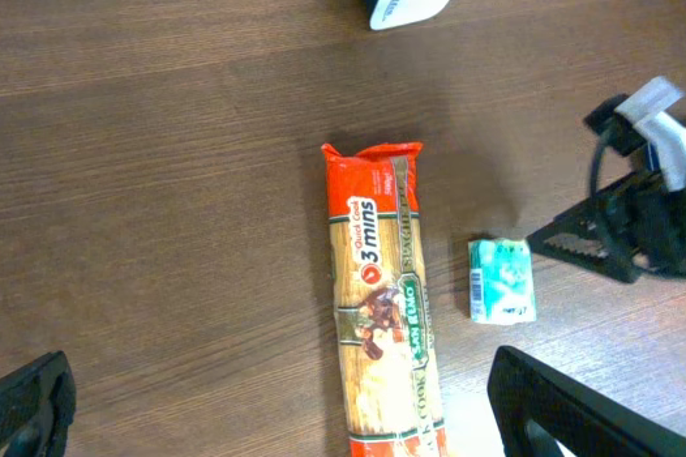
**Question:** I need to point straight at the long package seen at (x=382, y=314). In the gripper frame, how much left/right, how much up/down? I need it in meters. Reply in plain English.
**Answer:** The alignment correction needed for the long package seen at (x=382, y=314) in the gripper frame is 0.082 meters to the right and 0.150 meters down.

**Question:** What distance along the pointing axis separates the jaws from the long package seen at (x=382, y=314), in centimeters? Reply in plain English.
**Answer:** Only counting the approach direction, the long package seen at (x=382, y=314) is forward of the fingertip plane by 21.2 centimeters.

